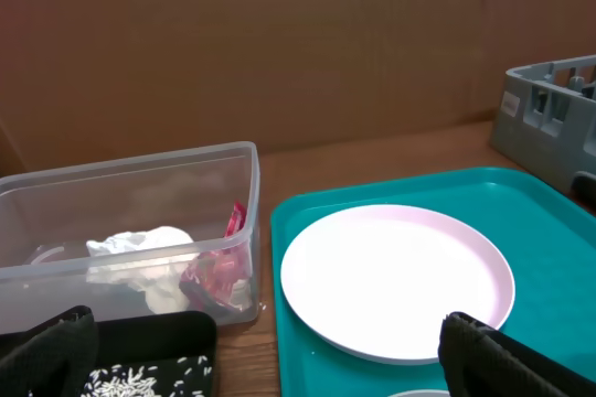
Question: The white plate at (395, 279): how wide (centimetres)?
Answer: Approx. 18.0 centimetres

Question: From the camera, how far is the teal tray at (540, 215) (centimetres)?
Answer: Approx. 36.4 centimetres

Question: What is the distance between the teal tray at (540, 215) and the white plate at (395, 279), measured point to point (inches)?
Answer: Approx. 7.1 inches

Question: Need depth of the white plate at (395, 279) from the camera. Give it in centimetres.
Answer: Approx. 31.6 centimetres

